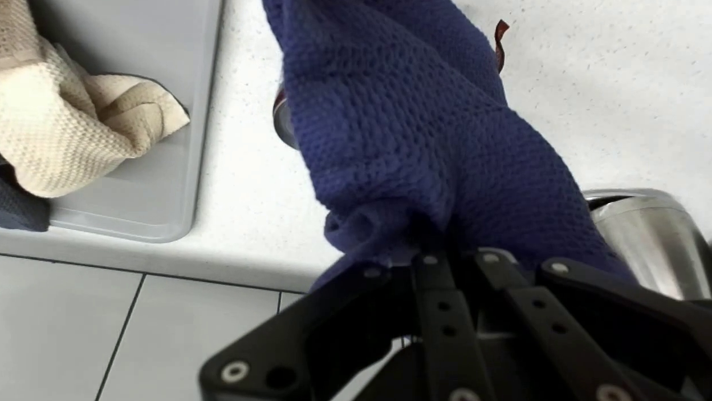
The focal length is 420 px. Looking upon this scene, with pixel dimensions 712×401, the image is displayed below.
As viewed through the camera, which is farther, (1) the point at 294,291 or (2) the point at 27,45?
(1) the point at 294,291

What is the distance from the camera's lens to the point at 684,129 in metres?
0.422

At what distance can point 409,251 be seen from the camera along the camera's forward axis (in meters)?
0.144

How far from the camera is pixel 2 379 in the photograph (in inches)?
20.12

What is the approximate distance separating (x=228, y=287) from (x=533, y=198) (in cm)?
58.1

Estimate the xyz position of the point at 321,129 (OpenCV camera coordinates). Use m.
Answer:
(-0.011, -0.022, 0.130)

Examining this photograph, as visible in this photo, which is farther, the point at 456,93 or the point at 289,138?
the point at 289,138

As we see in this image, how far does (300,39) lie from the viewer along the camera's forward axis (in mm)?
127

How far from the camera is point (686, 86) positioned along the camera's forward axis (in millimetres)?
385

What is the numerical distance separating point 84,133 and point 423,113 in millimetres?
320

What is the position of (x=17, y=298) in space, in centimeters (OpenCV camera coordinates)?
(-45.6, 13.2, 56.9)

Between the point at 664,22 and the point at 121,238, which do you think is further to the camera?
the point at 121,238

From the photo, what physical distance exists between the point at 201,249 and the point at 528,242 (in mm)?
527

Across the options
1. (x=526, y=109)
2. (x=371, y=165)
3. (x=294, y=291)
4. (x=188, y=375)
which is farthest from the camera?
(x=294, y=291)

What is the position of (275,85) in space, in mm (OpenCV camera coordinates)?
(-75, -108, 394)

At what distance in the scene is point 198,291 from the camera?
631 mm

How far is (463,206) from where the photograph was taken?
0.472 ft

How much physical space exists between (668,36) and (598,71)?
0.180 feet

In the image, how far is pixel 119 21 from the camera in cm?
34.8

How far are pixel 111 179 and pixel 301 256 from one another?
0.255m

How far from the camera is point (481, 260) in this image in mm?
126

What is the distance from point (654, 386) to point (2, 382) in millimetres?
672

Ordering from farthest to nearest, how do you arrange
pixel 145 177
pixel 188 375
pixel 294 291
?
pixel 294 291
pixel 188 375
pixel 145 177
